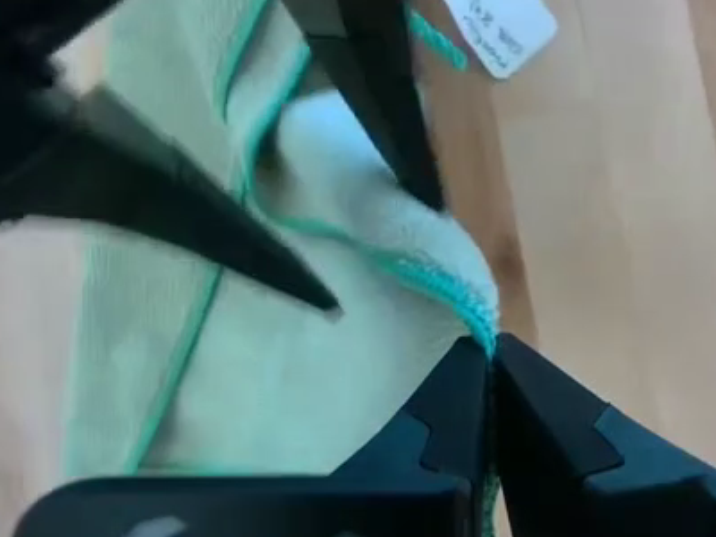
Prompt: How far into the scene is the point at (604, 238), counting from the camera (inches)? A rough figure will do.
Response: Roughly 9 in.

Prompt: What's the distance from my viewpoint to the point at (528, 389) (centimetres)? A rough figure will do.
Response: Roughly 8 cm.

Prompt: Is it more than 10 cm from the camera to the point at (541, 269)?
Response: Yes.

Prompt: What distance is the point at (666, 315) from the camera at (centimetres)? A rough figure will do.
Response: Roughly 23 cm.

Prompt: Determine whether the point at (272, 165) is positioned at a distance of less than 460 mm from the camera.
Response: Yes.

